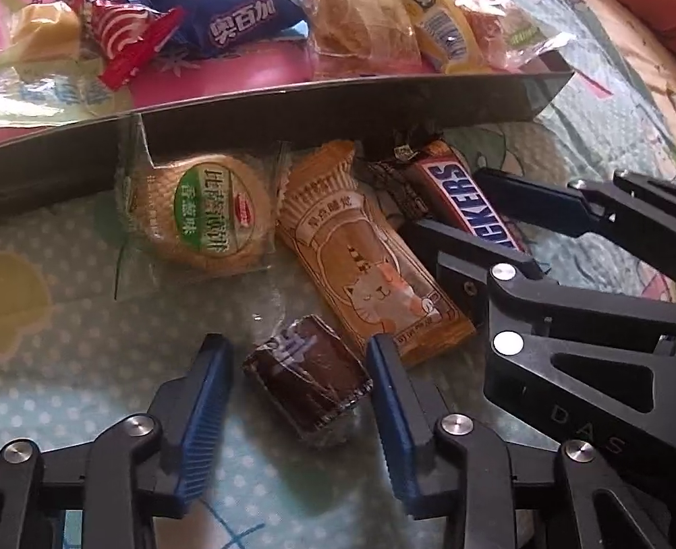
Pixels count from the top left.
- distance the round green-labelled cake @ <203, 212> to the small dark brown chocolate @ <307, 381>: 0.05m
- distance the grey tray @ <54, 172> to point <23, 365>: 0.06m
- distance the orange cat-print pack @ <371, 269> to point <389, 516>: 0.08m
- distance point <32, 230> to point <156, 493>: 0.10m
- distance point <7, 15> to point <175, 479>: 0.18m
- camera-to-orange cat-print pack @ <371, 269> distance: 0.12m
